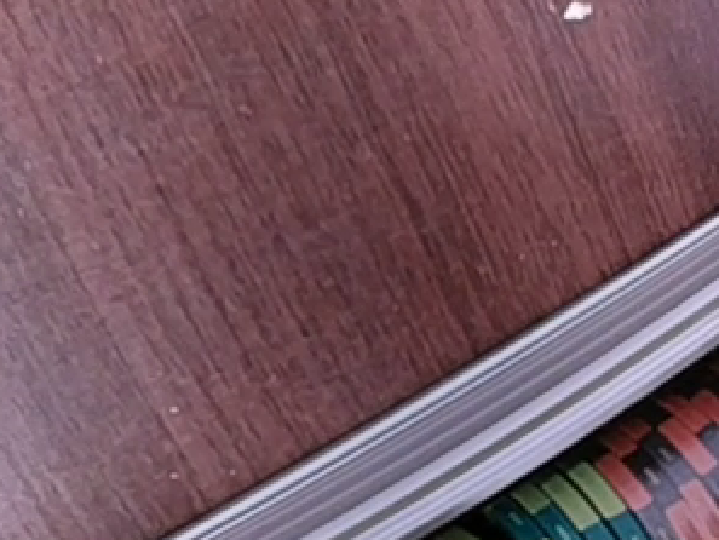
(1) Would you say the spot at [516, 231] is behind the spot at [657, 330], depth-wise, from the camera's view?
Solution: Yes.
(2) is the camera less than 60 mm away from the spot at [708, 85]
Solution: No.
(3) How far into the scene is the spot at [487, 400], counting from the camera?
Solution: About 114 mm.
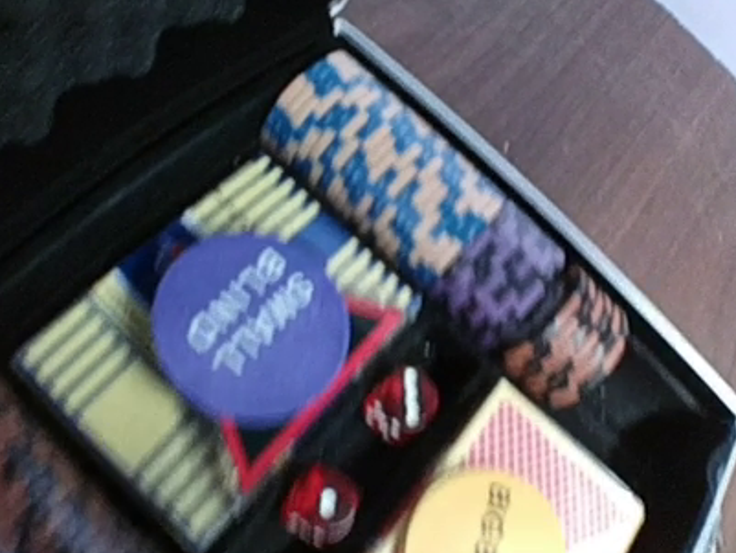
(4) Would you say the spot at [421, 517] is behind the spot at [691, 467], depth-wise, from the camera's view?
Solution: No.
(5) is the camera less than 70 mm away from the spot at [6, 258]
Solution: No.
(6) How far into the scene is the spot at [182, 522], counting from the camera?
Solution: About 131 mm.
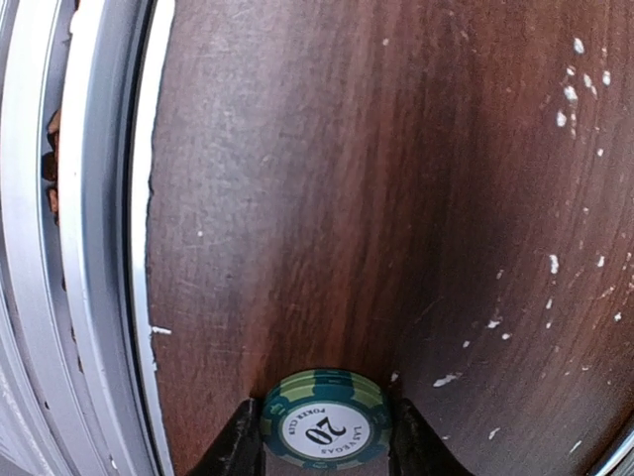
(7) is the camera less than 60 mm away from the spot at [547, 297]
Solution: No.
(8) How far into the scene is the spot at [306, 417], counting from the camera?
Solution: About 84 mm.
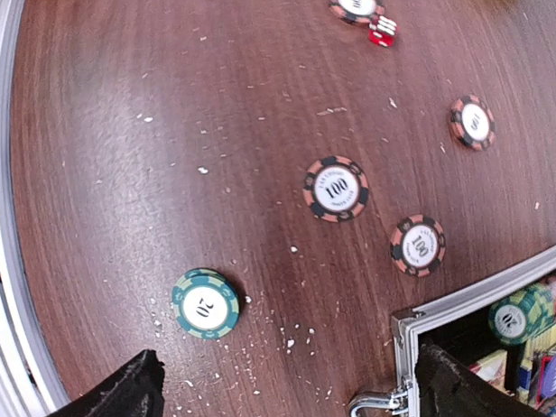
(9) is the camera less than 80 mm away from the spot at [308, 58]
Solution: No.
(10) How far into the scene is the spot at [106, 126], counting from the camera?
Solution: About 177 mm.
